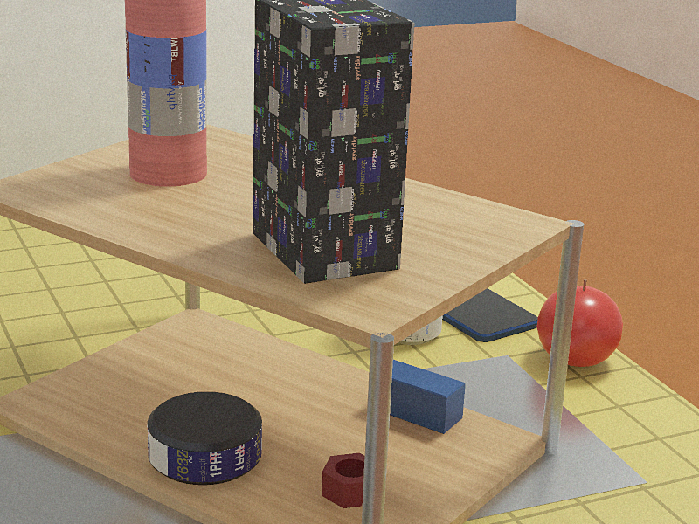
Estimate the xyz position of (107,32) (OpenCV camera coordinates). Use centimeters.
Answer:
(-27.9, -26.5, 150.5)

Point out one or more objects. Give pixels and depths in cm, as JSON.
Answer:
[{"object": "can", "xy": [204, 437], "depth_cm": 93.9}, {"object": "block", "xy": [425, 397], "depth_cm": 102.3}]

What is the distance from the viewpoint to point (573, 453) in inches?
40.35

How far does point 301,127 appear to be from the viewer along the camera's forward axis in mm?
803

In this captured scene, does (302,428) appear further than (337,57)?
Yes

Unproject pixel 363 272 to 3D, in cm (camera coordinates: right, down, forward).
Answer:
(0.9, 0.7, 85.0)

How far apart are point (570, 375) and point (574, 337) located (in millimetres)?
41

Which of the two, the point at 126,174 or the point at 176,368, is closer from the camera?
the point at 126,174

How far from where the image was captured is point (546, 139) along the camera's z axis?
178.35 inches

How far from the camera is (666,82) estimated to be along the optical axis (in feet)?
17.229

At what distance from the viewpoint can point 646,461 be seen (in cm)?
102.0

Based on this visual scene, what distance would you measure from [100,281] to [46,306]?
74 millimetres

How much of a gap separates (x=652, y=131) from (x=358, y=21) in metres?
4.035

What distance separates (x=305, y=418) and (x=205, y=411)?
0.099m

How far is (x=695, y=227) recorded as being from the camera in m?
3.792

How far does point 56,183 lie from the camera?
98.9cm

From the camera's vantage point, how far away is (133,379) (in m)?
1.089
